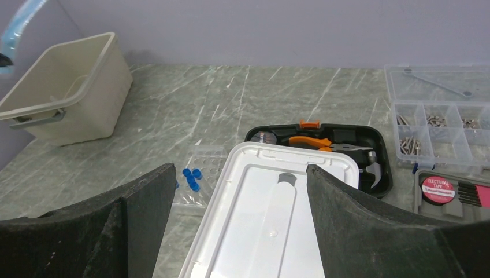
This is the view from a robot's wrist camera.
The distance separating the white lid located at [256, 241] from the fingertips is 255 millimetres.
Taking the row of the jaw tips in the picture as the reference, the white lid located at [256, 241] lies below it.
